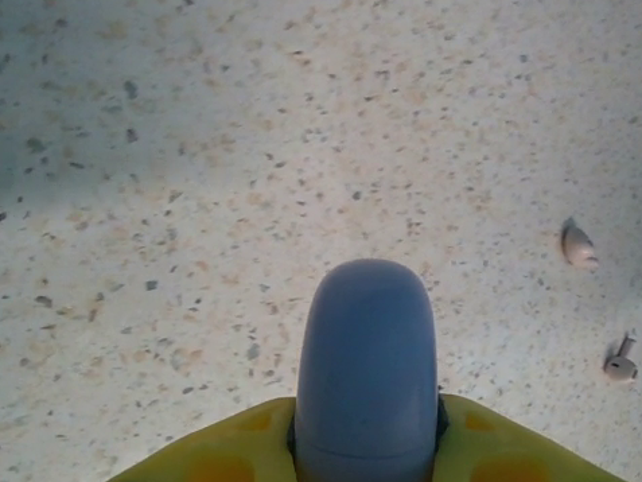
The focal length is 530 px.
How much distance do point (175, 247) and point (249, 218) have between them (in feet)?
0.078

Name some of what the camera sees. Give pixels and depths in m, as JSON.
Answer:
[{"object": "lavender-grey round case", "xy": [366, 373], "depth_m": 0.074}, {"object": "lavender case", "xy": [366, 346], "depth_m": 0.075}]

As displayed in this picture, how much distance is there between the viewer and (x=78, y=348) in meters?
0.139

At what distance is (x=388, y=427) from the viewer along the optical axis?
0.073m

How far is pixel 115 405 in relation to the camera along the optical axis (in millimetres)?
145

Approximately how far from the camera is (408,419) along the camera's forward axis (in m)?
0.074

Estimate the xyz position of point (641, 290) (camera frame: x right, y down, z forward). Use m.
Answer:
(0.200, 0.031, 0.313)

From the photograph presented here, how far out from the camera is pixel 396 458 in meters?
0.073

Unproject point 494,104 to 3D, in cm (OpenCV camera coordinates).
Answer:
(7.4, -5.8, 21.9)

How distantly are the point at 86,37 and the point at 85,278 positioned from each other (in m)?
0.060

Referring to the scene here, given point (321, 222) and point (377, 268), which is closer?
point (377, 268)

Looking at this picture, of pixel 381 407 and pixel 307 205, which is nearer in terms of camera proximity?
pixel 381 407

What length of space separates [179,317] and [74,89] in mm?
66

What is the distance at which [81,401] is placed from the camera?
0.140 meters

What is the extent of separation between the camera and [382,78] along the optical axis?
7.26 inches

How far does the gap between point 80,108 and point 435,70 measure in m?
0.126

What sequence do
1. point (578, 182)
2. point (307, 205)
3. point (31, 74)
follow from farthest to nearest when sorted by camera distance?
point (578, 182) → point (307, 205) → point (31, 74)

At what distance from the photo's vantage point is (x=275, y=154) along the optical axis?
16.4 cm
